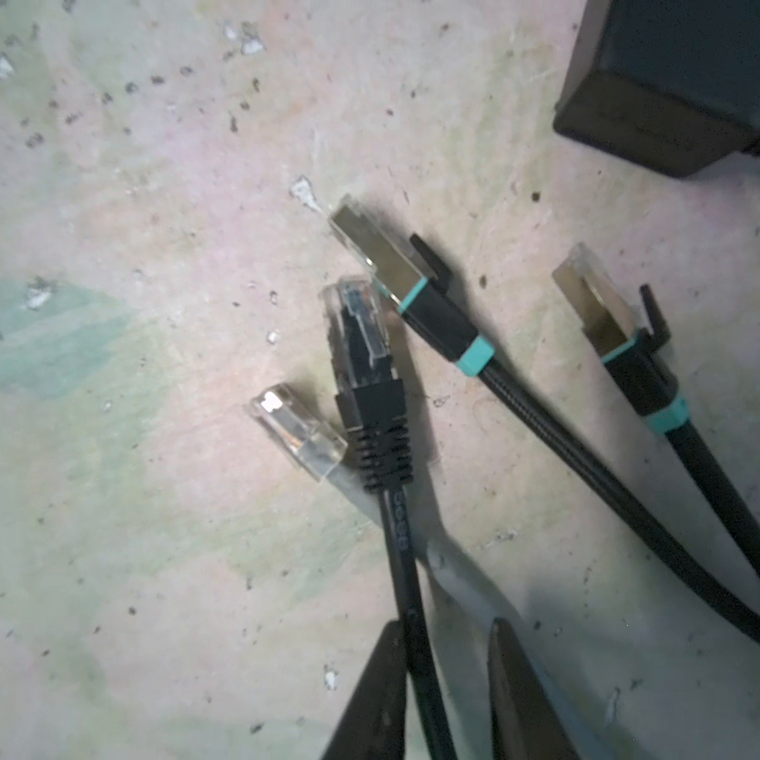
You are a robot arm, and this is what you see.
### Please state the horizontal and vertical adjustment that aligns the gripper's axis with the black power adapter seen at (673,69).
Right: 0.042 m; up: 0.102 m

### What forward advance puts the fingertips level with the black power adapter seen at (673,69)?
Approx. 0.030 m

